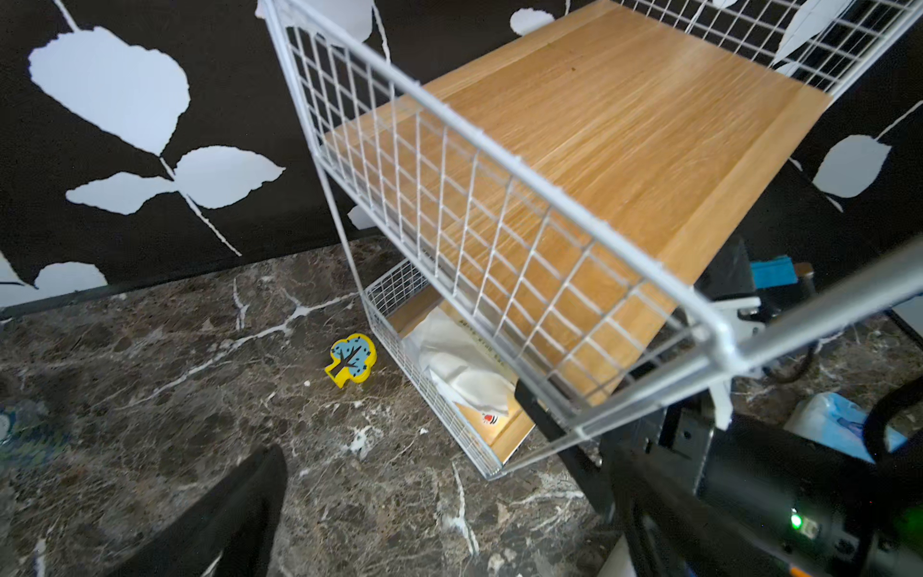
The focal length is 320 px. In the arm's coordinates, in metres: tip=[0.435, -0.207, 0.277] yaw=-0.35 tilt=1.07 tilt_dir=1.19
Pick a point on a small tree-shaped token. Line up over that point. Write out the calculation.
Small tree-shaped token: pixel (354, 355)
Spot straight below the gripper: (436, 501)
Offset right in the picture: about -0.095 m
Offset up in the picture: about 0.127 m
Picture right, in the arm's axes = (cos(yaw), sin(yaw)) = (cos(-0.35), sin(-0.35)) = (0.939, -0.343)
Picture up, in the arm's axes = (-sin(yaw), cos(yaw)) = (0.343, 0.939)
Move = offset right * picture right + offset up * picture up = -0.095 * (0.939, -0.343) + 0.127 * (0.343, 0.939) = (-0.046, 0.152) m
New position = tip + move = (0.435, -0.207) + (-0.046, 0.152) = (0.389, -0.055) m
Distance to move = sqrt((-0.046)^2 + 0.152^2) = 0.159 m
Lined up to begin with (within 0.02 m)? 0.159 >= 0.02, so no
